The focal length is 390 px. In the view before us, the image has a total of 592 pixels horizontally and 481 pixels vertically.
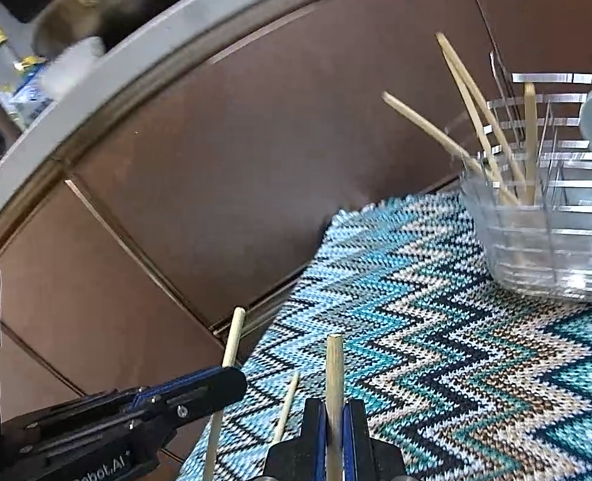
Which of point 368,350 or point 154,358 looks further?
point 154,358

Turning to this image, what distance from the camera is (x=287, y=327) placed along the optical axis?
1.299 feet

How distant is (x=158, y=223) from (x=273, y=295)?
19.1cm

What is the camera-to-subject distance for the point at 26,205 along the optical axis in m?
0.41

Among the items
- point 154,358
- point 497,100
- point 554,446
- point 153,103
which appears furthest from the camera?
point 154,358

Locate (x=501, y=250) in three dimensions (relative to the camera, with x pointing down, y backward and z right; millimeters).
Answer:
(3, -252, 147)

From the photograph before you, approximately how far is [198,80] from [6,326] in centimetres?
44.4

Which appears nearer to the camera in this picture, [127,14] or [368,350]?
[368,350]

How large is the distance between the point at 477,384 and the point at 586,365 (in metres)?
0.08

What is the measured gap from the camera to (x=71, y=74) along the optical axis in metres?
0.43

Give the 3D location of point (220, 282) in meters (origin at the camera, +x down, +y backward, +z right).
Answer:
(0.056, -0.521, -0.103)

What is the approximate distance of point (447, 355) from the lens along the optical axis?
0.27 meters

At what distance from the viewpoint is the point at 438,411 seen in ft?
0.77

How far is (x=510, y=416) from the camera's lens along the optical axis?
0.20 m

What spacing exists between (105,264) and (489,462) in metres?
0.47

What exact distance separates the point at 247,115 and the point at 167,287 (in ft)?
0.81

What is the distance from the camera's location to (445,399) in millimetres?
238

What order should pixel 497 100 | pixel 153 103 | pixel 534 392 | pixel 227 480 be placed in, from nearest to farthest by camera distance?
pixel 534 392
pixel 227 480
pixel 153 103
pixel 497 100

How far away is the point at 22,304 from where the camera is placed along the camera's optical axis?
0.46m

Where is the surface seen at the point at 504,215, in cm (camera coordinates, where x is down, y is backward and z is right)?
(-2.1, -22.8, 13.5)

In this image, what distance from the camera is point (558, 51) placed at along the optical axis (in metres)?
0.47

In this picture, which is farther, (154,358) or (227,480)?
(154,358)

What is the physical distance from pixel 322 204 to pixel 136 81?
11.05 inches
